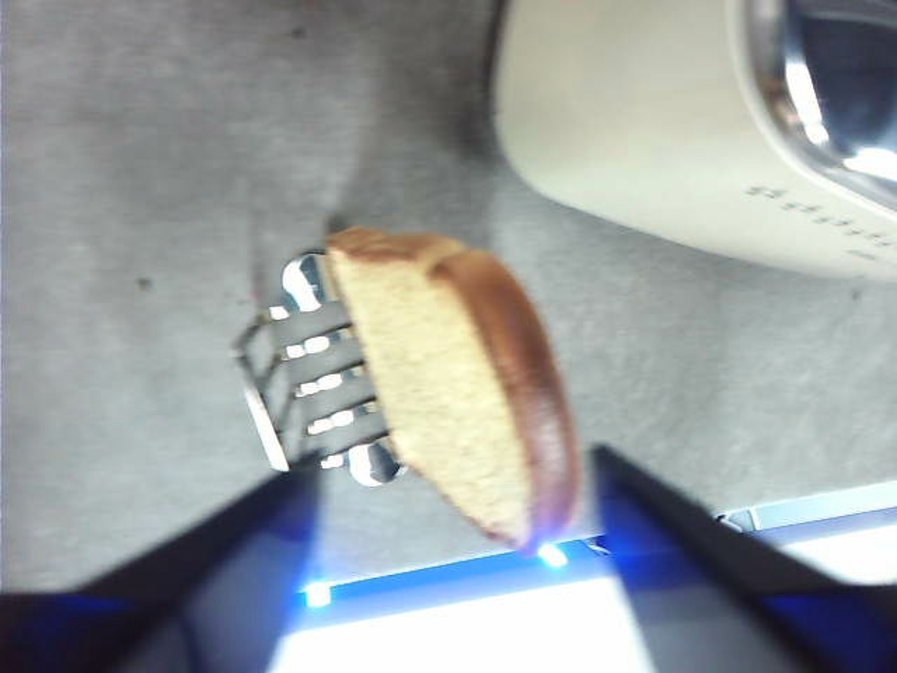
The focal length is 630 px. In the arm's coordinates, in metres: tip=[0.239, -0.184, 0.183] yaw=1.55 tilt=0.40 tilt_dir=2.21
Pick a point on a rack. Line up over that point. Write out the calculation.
Rack: at (302, 380)
Going straight down, the gripper lands at: (342, 354)
Gap right in the picture ≈ -0.019 m
Gap up in the picture ≈ -0.011 m
Picture right, in the arm's axes = (cos(yaw), sin(yaw)) = (cos(1.55), sin(1.55)) = (0.021, 1.000)
Picture up, in the arm's axes = (-sin(yaw), cos(yaw)) = (-1.000, 0.021)
Move = gap right × picture right + gap up × picture up = -0.019 × (0.021, 1.000) + (-0.011) × (-1.000, 0.021) = (0.011, -0.019) m
Target = tip + move = (0.239, -0.184) + (0.011, -0.019) = (0.250, -0.203) m
Length of the move = √(0.011² + (-0.019)²) = 0.022 m
Lined up to begin with (within 0.02 m)? 0.022 ≥ 0.02, so no
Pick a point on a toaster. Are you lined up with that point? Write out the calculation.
Toaster: at (631, 126)
Going straight down, the gripper lands at: (342, 354)
Gap right in the picture ≈ 0.072 m
Gap up in the picture ≈ 0.083 m
Picture right, in the arm's axes = (cos(yaw), sin(yaw)) = (cos(1.55), sin(1.55)) = (0.021, 1.000)
Picture up, in the arm's axes = (-sin(yaw), cos(yaw)) = (-1.000, 0.021)
Move = gap right × picture right + gap up × picture up = 0.072 × (0.021, 1.000) + 0.083 × (-1.000, 0.021) = (-0.081, 0.074) m
Target = tip + move = (0.239, -0.184) + (-0.081, 0.074) = (0.158, -0.110) m
Length of the move = √((-0.081)² + 0.074²) = 0.110 m
Lined up (within 0.02 m)? 0.110 ≥ 0.02, so no
